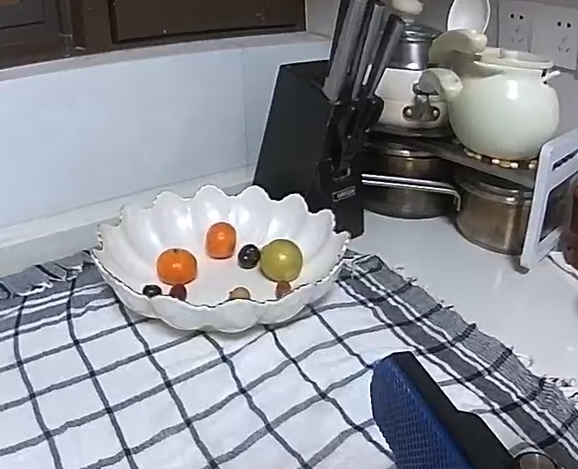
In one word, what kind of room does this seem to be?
Kitchen
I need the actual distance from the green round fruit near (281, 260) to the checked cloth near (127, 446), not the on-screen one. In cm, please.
27.9cm
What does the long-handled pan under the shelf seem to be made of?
Shiny metal
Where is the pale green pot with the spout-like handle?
It is on a dark shelf above the metal pans.
